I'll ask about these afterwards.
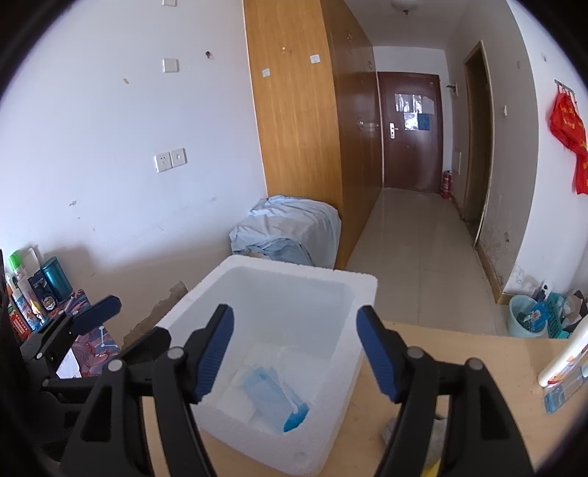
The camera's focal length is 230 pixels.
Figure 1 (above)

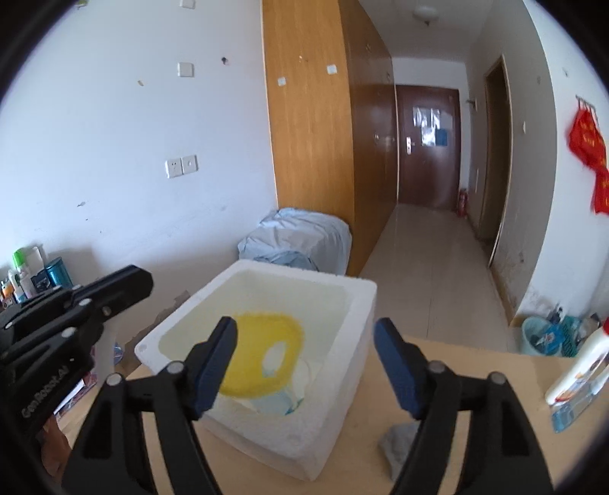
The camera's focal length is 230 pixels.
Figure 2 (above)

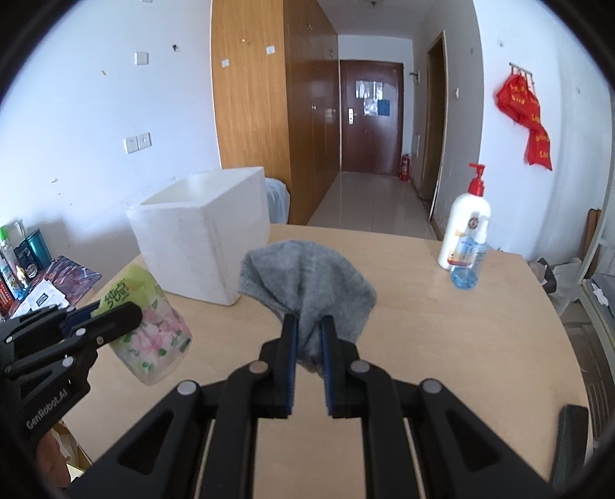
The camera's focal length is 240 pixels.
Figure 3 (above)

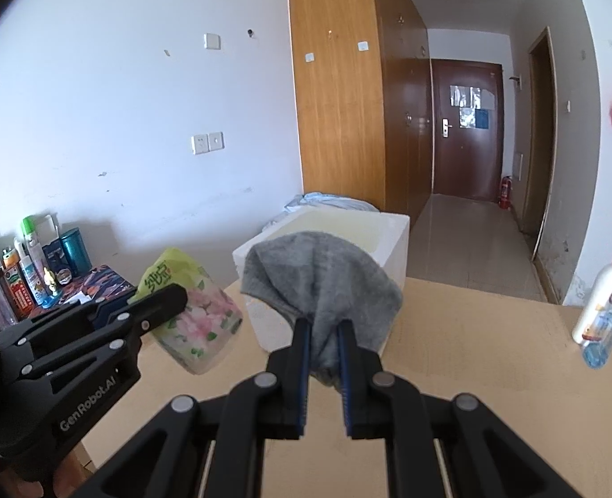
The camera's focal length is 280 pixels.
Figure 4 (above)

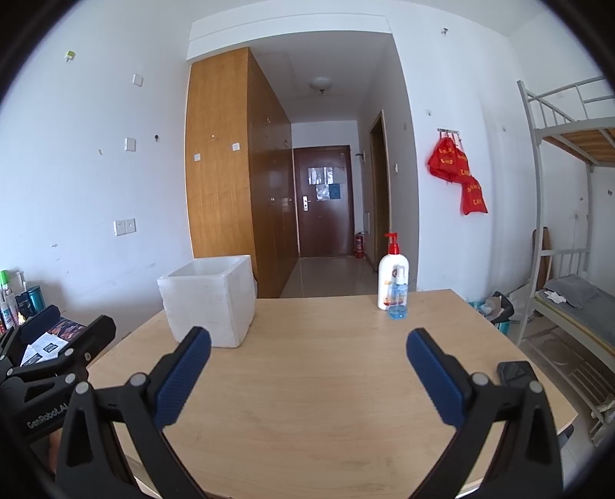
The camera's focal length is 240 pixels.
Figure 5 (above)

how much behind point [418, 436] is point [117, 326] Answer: 75.3 centimetres.
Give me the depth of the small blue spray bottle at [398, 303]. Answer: Roughly 52.7 centimetres.
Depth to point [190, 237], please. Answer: Roughly 183.2 centimetres.
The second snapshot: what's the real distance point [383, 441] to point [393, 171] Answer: ~325.4 centimetres
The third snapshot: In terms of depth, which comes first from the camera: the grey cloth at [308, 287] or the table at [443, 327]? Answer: Going with the grey cloth.
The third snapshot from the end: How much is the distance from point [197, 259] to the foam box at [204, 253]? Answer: ~1.9 centimetres
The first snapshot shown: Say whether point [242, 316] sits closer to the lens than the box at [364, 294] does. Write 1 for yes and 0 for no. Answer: 0
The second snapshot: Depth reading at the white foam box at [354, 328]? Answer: It's 17.4 centimetres away.
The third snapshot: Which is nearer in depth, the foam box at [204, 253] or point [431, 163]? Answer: The foam box at [204, 253] is the nearer one.
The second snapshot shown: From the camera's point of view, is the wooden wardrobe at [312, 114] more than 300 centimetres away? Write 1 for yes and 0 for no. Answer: 0
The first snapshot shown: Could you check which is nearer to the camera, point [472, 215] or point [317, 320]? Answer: It's point [317, 320].
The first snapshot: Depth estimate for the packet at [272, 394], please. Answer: It's 22.7 centimetres away.
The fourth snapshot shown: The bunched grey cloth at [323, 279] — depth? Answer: About 11.9 centimetres.
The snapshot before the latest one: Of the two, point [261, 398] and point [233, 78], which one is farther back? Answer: I think point [233, 78].
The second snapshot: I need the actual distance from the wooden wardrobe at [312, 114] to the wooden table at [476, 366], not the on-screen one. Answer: ~148.2 centimetres
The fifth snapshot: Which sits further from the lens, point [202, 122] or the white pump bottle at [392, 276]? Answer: Looks like point [202, 122].
